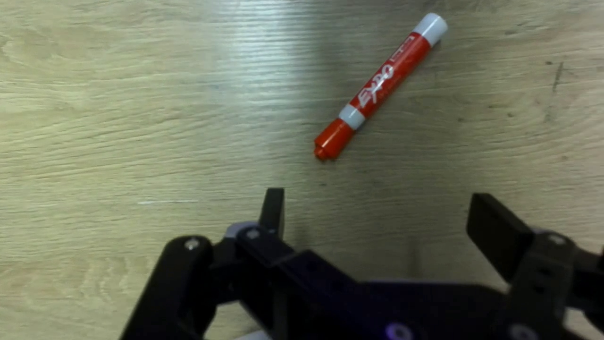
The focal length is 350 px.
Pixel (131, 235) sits 25 centimetres from the camera.
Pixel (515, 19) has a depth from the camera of 24 centimetres.
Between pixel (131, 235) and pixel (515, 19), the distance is 31 centimetres.
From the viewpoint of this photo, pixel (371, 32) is 24 centimetres away.
